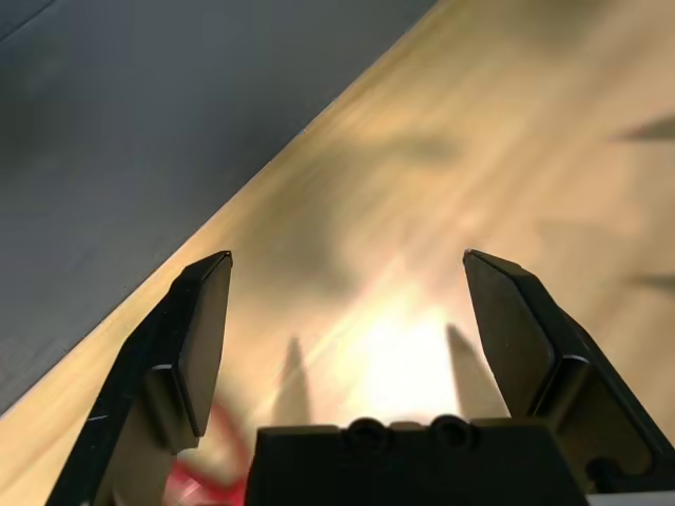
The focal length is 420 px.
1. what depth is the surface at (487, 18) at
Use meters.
0.276 meters
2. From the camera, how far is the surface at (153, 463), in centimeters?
7.6 centimeters
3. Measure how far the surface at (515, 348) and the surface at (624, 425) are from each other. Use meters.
0.029 meters
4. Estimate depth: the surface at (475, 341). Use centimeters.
19.4 centimeters
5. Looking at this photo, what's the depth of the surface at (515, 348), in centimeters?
9.7 centimeters
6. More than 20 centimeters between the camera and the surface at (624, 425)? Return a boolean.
false
